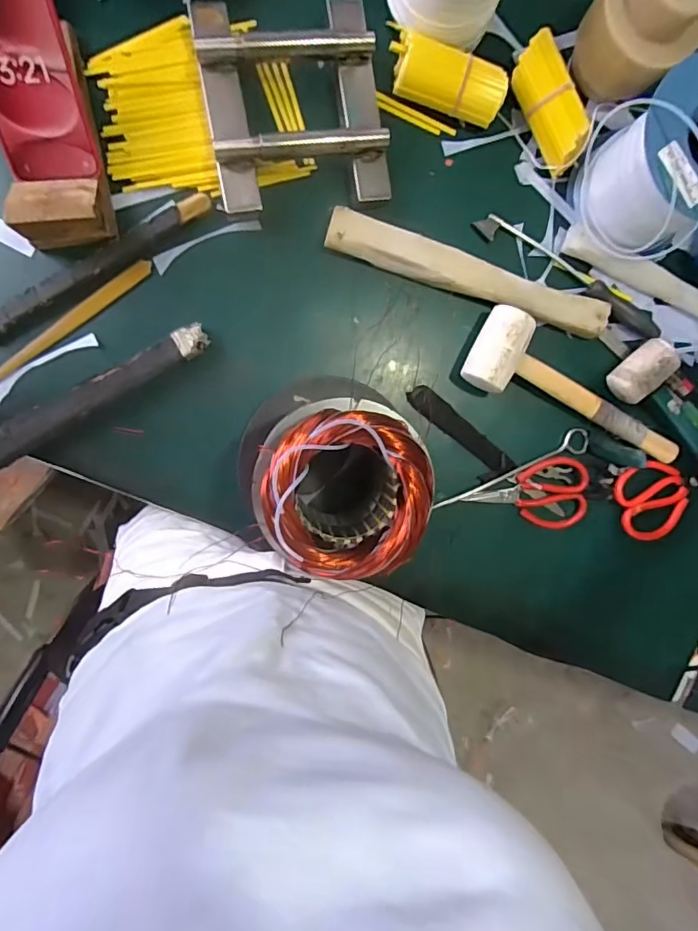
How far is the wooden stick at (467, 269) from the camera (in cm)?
57.1
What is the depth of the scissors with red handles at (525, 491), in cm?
60.8
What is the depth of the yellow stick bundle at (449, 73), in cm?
53.9
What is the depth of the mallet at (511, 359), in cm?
58.7
